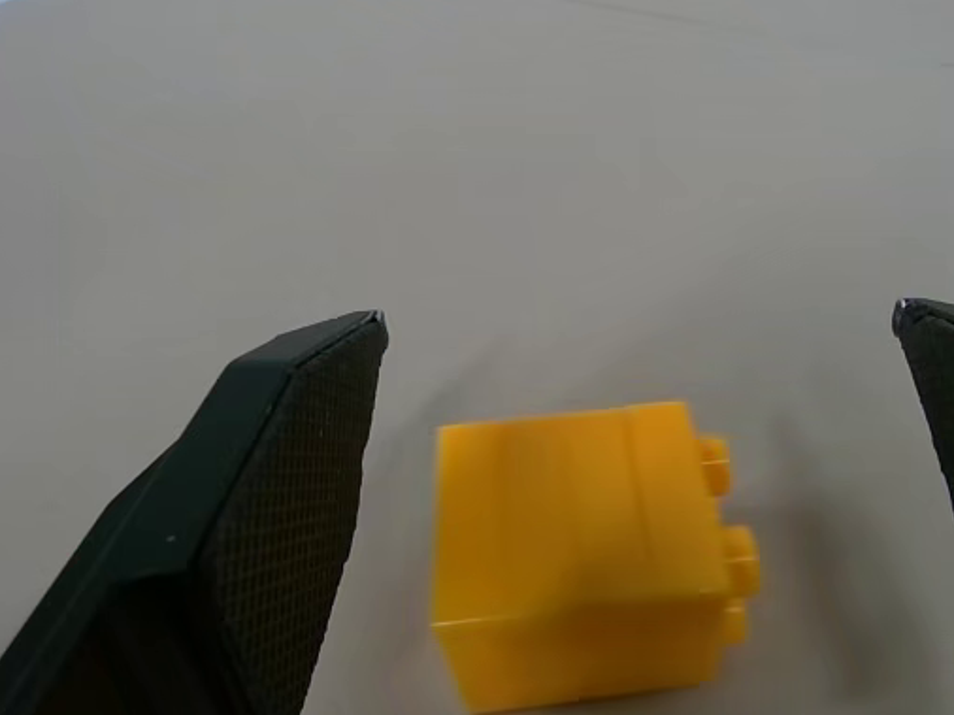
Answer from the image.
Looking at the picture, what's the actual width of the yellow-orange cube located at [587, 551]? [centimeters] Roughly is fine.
It's about 5 centimeters across.
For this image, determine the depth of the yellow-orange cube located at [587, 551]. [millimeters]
It's 101 millimeters away.
